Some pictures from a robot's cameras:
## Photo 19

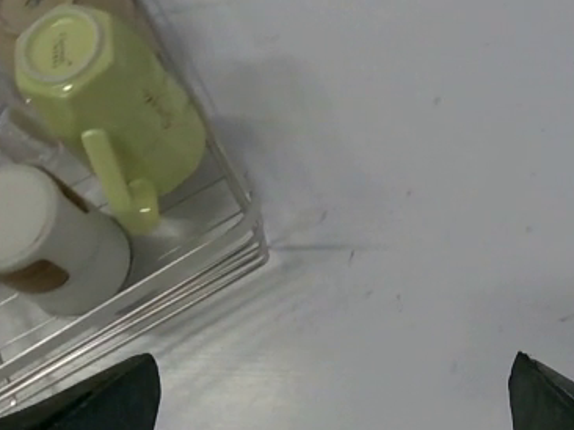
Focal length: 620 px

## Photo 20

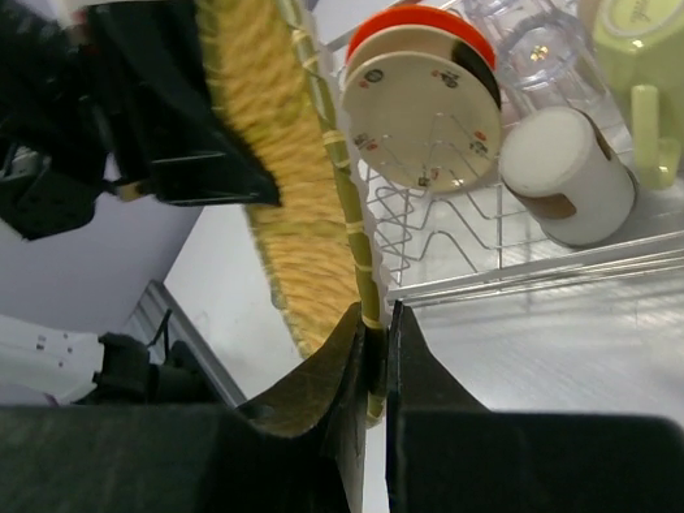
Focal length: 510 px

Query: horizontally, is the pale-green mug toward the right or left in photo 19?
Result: left
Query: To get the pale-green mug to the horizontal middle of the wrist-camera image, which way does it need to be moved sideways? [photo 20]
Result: left
